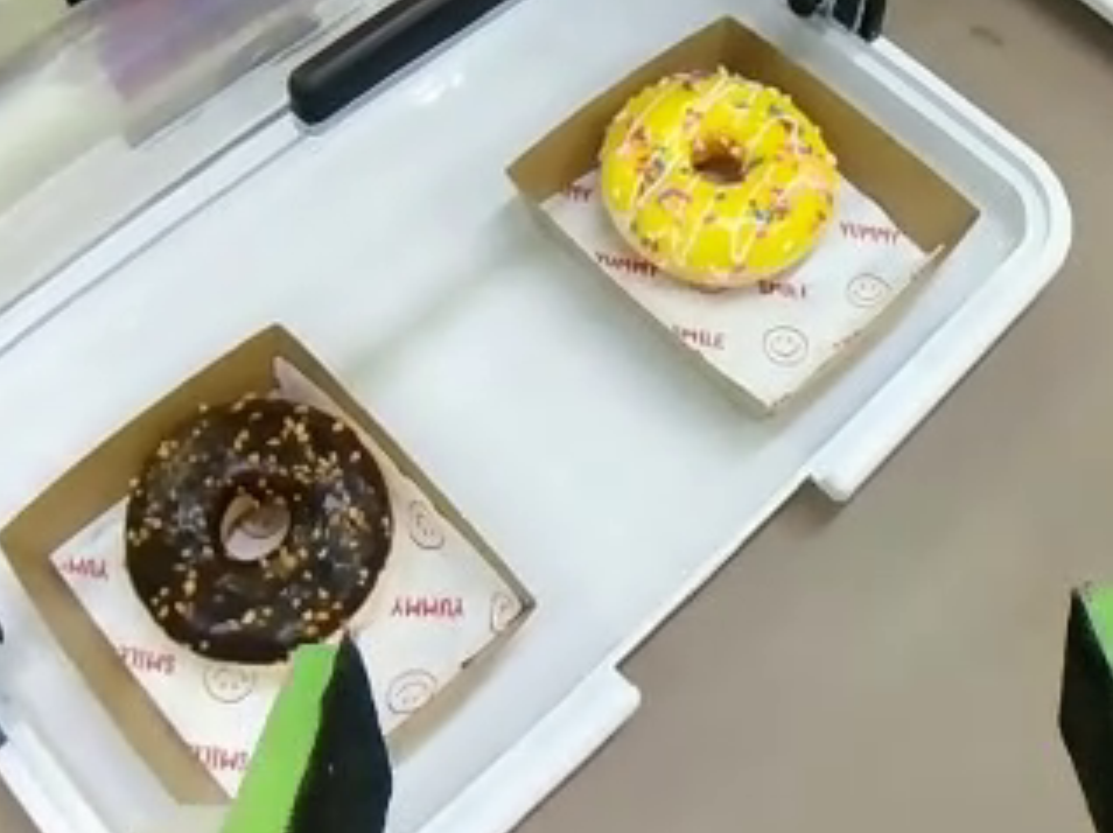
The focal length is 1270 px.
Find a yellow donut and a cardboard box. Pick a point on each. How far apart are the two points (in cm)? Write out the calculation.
Yellow donut: pixel (722, 183), depth ≈ 50.5 cm
Cardboard box: pixel (768, 341), depth ≈ 48.9 cm
Offset in the image plane ≈ 6.4 cm
Depth offset = 50.5 - 48.9 = 1.6 cm
Total distance = √(offset in the image plane² + depth offset²) = √(6.4² + 1.6²) = 6.6 cm
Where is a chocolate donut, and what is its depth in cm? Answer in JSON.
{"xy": [260, 449], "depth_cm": 40.6}
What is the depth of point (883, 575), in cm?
45.0
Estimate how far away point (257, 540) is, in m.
0.410
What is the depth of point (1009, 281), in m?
0.495
